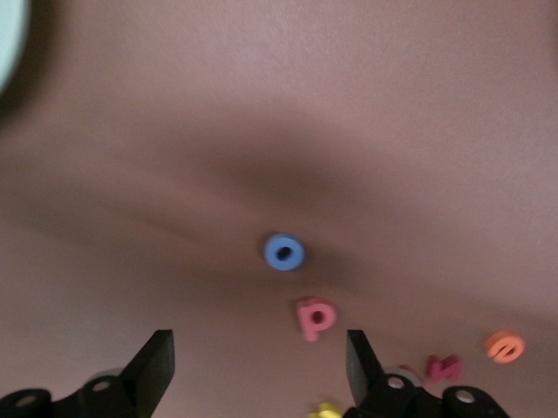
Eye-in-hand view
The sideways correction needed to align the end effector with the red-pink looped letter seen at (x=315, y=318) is 0.04 meters to the right.
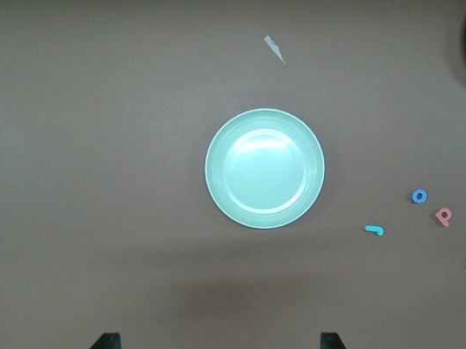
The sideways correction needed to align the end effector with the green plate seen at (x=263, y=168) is 0.04 meters to the right.
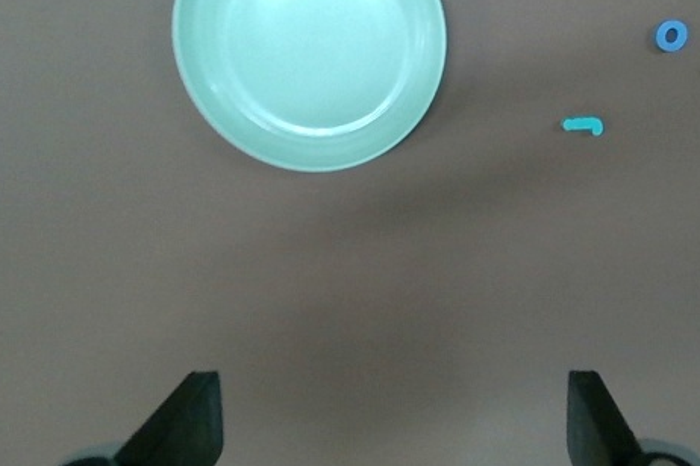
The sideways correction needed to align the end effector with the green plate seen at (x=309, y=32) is 0.08 meters to the left.
